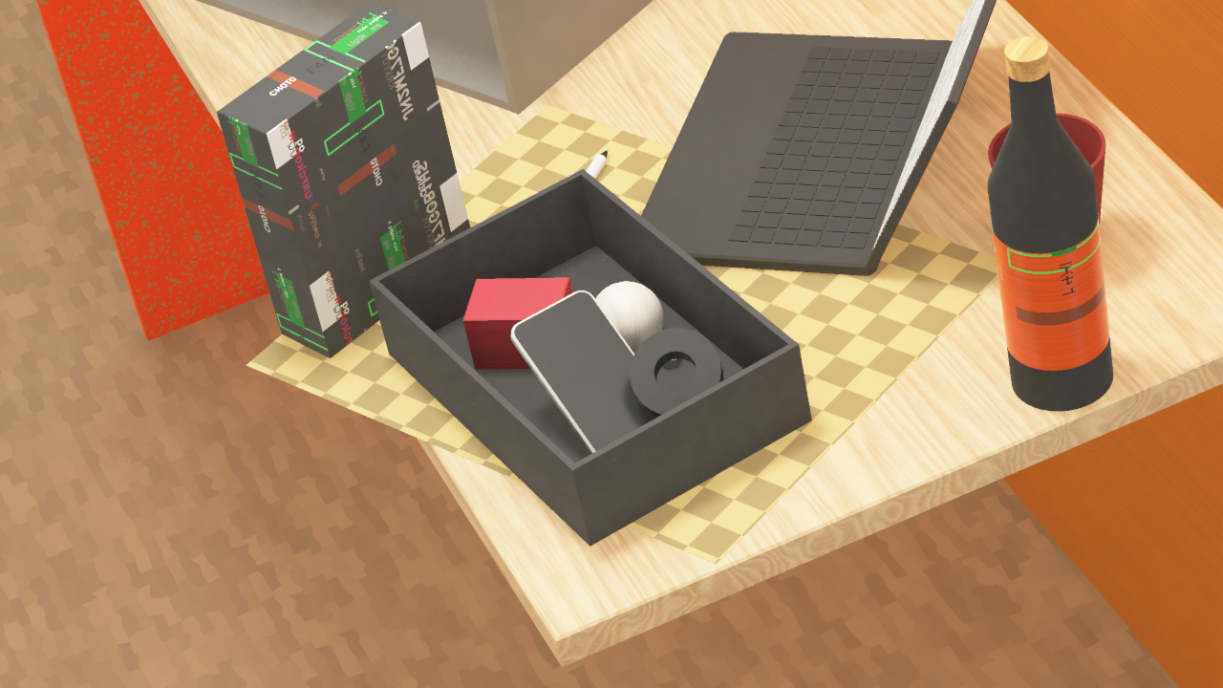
Kindly provide the distance between the bottle at (1047, 247) and the ball at (632, 311). Tell me briefly.
Answer: roughly 0.35 m
what is distance of point (1099, 131) to the camera
Answer in a sentence.
Answer: That's 2.65 m.
If I'm looking through this camera, how far away is the ball at (632, 311)? Tell me briefly.
Answer: Close to 2.65 m.
What's the distance to the phone at (583, 368) from the camera position? Answer in a sentence.
Answer: I'd say 2.61 m.
How far does the camera sit from point (516, 340)? Tell me briefly.
Answer: Roughly 2.61 m.
depth of the bottle at (1047, 247)
Tell me briefly.
Answer: 2.47 m.
